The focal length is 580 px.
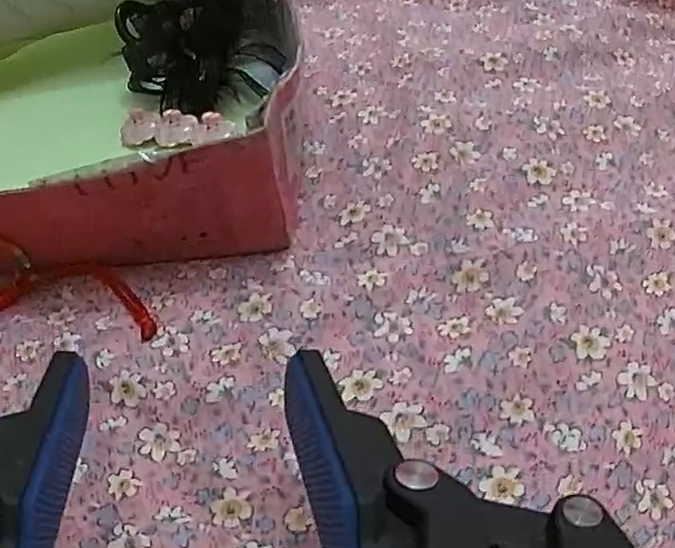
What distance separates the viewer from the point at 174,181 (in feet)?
0.562

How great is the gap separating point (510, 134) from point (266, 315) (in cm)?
11.4

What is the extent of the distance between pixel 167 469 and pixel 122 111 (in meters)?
0.180

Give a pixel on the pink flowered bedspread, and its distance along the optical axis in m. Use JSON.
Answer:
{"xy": [607, 226], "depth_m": 0.181}

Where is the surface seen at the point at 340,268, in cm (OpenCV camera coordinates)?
(0.1, -0.2, 19.1)

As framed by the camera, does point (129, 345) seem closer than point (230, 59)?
Yes

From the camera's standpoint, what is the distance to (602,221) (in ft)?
0.599

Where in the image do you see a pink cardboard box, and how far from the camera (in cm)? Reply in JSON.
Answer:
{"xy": [31, 240], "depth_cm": 18.3}

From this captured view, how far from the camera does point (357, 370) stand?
166 millimetres

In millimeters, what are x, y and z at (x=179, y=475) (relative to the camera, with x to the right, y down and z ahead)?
(-41, 56, 149)

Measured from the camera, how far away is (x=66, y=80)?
280 mm

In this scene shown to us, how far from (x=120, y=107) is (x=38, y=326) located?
128 millimetres

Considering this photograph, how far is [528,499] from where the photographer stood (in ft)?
0.446

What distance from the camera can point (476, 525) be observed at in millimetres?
76

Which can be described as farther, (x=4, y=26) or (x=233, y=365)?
(x=4, y=26)

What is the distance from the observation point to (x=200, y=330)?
180mm

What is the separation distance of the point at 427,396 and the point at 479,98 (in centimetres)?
12.9

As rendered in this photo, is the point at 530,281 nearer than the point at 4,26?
Yes

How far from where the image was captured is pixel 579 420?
0.483 feet
